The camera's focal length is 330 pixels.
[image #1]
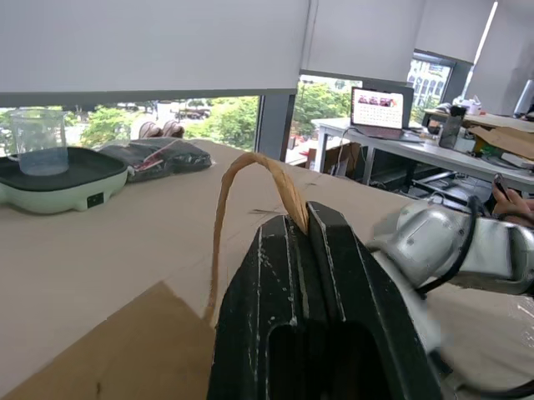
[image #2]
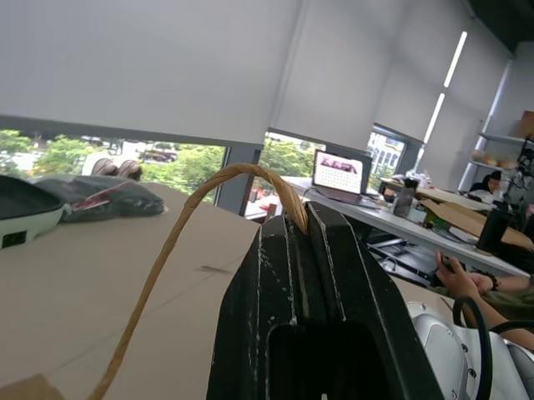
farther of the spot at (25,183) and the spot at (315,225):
the spot at (25,183)
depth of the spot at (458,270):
89.2 centimetres
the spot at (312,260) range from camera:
7.0 centimetres
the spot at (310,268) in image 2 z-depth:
6.8 centimetres
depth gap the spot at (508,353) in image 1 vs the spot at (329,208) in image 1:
22.6 centimetres
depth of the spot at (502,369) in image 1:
29.5 centimetres
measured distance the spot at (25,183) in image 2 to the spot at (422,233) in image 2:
128.1 centimetres
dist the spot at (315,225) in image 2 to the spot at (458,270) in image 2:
98.0 centimetres
